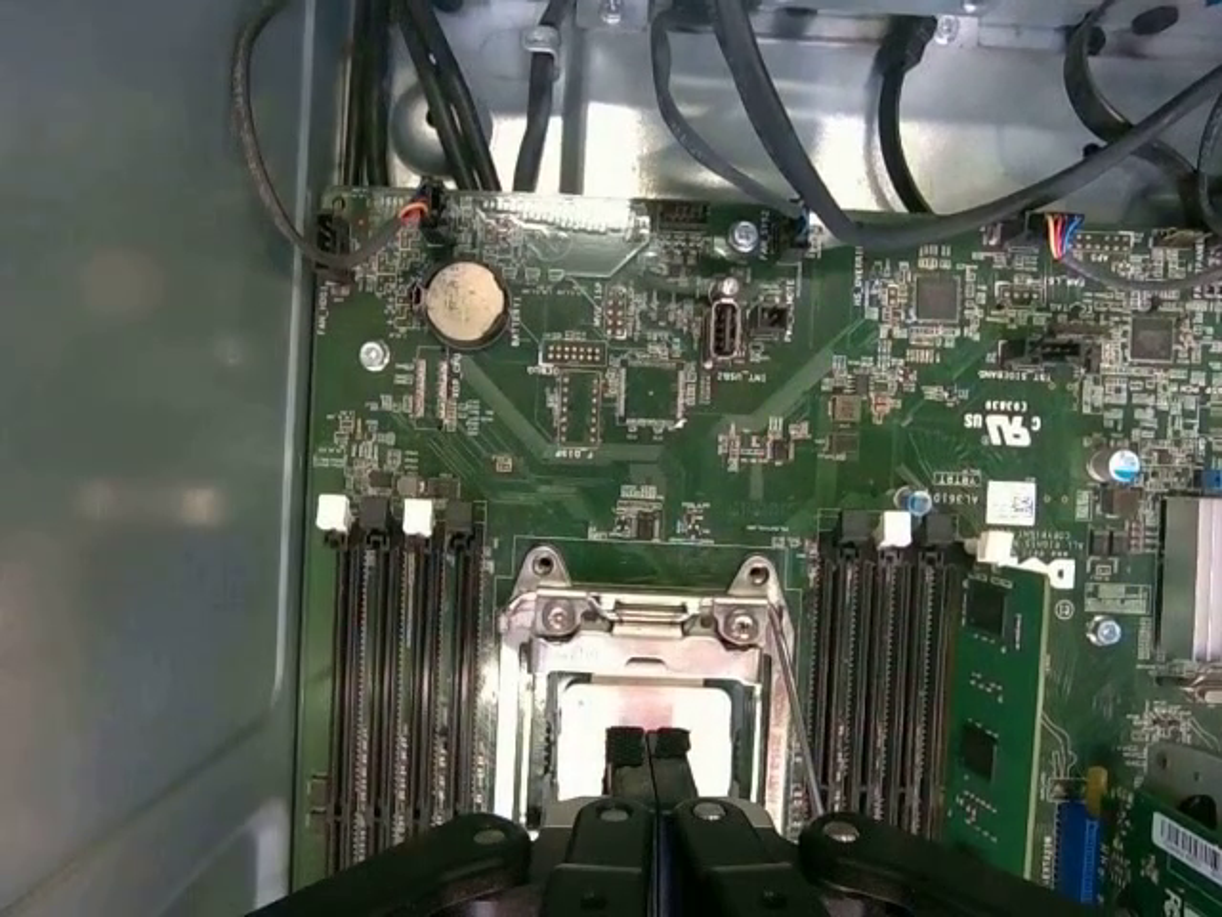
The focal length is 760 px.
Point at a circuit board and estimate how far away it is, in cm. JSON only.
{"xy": [690, 396], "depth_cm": 19.8}
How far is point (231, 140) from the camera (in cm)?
15.4
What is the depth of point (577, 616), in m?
0.192
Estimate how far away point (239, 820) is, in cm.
17.4
